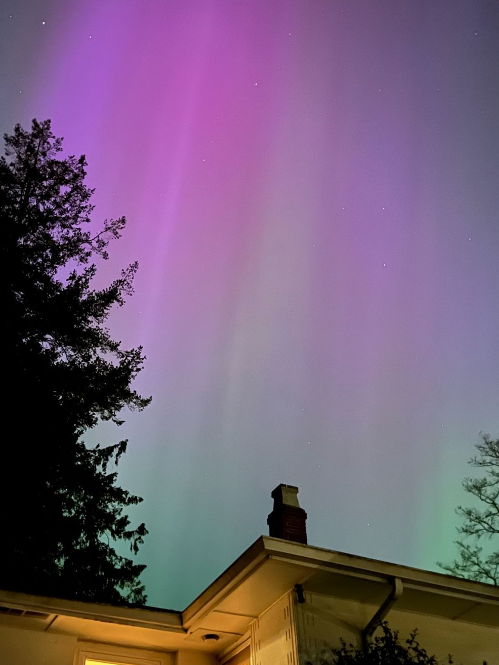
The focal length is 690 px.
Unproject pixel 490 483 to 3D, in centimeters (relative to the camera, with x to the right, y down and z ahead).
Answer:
(839, 524, 2434)

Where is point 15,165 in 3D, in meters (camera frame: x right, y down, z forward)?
(-7.55, -5.37, 22.02)

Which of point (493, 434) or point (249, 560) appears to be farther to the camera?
point (493, 434)

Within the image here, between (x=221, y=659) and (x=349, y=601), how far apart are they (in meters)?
2.61

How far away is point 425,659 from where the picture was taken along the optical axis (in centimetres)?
1015

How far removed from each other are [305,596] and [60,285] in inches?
560

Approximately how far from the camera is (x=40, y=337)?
2043 cm

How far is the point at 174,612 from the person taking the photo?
10.7 m

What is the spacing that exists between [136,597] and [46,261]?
38.6ft

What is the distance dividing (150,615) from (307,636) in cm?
241

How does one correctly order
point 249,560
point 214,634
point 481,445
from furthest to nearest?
point 481,445
point 214,634
point 249,560

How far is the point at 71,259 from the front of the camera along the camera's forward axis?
21.7m

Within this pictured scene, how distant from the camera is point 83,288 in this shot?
21575 mm

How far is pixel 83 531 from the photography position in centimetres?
1971

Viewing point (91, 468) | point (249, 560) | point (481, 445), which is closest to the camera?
point (249, 560)

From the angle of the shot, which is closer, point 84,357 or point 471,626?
point 471,626

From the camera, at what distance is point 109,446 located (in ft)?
69.6

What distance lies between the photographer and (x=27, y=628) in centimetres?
1032

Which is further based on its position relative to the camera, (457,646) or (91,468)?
(91,468)

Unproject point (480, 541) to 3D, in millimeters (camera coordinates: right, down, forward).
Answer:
(8297, 7521, 25201)

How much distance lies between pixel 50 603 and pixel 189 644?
2.66 meters

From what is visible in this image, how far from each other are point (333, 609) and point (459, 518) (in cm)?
1687

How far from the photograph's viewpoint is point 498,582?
2512 centimetres
